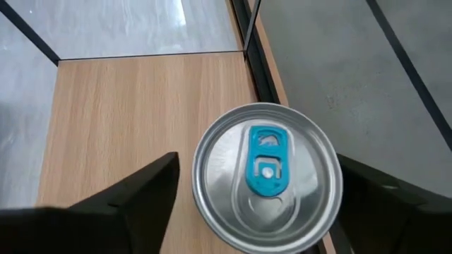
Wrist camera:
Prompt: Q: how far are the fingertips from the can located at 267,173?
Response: I estimate 3.3 centimeters.

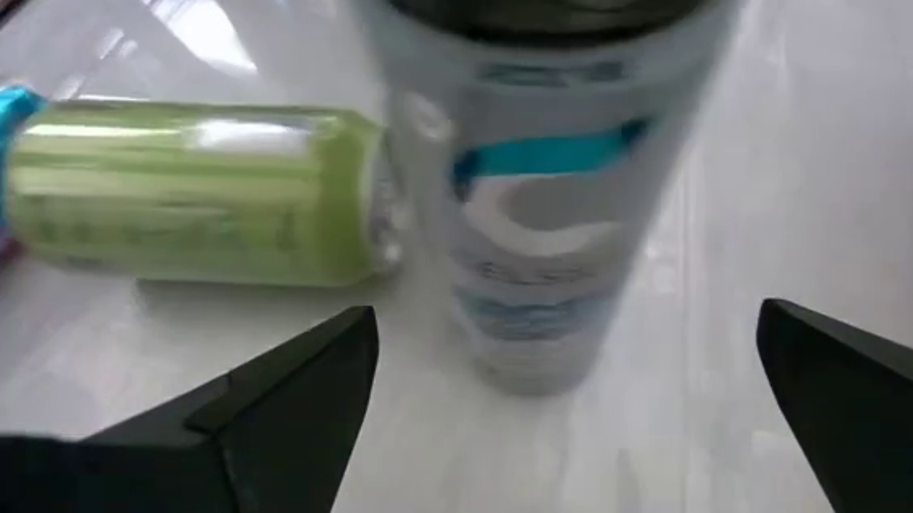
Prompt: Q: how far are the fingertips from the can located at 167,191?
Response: I estimate 13.9 centimeters.

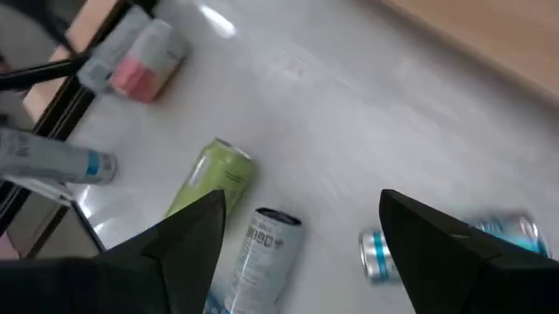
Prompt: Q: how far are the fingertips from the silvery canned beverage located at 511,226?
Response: I estimate 21.0 centimeters.

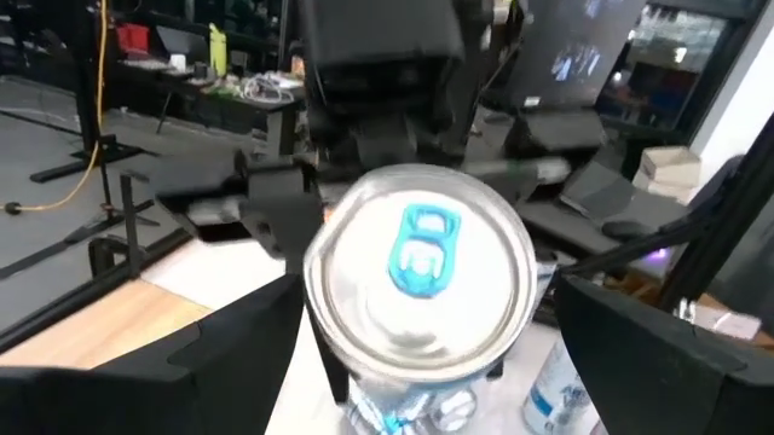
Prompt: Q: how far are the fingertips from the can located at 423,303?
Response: I estimate 1.6 centimeters.

